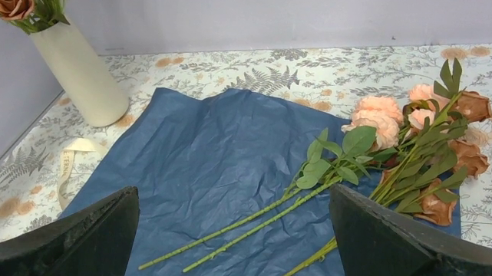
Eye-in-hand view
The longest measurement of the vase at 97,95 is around 20.5 centimetres.
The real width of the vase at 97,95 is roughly 8.8 centimetres.
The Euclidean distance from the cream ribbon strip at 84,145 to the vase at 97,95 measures 10.2 centimetres.
